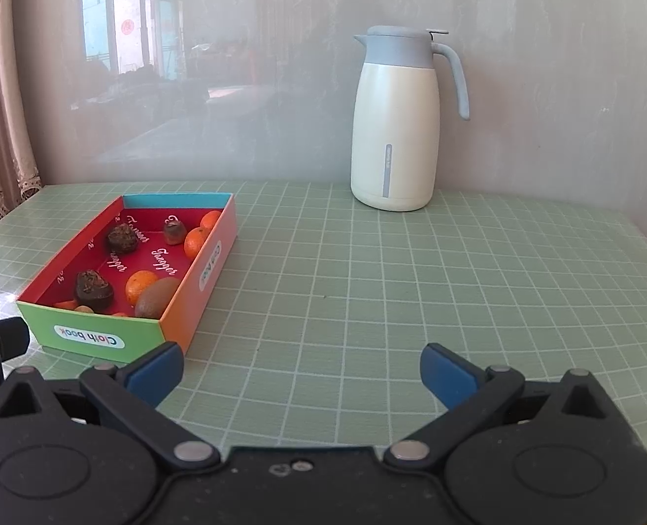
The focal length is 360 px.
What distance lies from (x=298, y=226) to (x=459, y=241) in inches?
8.61

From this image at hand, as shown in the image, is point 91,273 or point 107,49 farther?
point 107,49

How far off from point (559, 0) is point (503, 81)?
8.23 inches

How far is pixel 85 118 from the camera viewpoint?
0.616 m

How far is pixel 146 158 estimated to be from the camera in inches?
25.92

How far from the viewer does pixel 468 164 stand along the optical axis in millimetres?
601

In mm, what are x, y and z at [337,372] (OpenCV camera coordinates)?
(12, 90, 291)

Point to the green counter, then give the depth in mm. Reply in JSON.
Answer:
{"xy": [410, 300], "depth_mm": 368}

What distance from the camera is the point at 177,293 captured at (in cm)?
27.8

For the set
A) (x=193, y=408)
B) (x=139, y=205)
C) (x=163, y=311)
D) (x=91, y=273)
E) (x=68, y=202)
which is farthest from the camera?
(x=68, y=202)

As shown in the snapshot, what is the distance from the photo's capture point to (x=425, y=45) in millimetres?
417

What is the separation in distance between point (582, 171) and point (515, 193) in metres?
0.159

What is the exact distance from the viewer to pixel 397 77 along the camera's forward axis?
1.428 feet

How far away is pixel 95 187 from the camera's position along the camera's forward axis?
24.61 inches

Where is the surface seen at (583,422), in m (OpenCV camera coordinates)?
(0.055, 0.033, 0.057)

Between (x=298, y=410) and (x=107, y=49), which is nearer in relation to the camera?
(x=298, y=410)

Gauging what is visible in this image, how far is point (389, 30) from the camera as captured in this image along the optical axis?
1.339 ft

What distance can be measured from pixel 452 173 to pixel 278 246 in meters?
0.356
